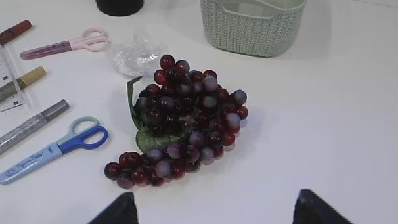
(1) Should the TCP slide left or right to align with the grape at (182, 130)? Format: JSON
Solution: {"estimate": "left"}
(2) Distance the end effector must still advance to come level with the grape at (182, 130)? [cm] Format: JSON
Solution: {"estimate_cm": 26.4}
